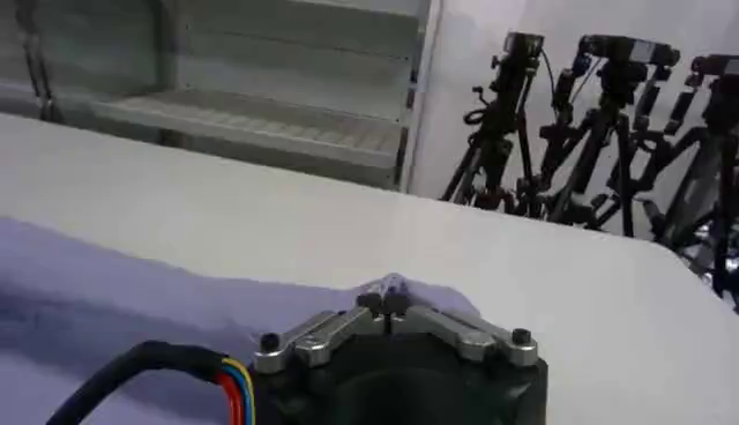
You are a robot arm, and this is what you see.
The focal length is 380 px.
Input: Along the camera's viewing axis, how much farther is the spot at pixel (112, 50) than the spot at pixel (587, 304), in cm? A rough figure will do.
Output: The gap is 74cm.
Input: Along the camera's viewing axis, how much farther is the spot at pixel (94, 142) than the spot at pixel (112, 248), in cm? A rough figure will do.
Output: The gap is 25cm.
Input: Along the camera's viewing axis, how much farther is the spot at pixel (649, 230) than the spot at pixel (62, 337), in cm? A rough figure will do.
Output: The gap is 105cm.
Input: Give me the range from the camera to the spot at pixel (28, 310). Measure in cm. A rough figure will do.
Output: That's 30cm.
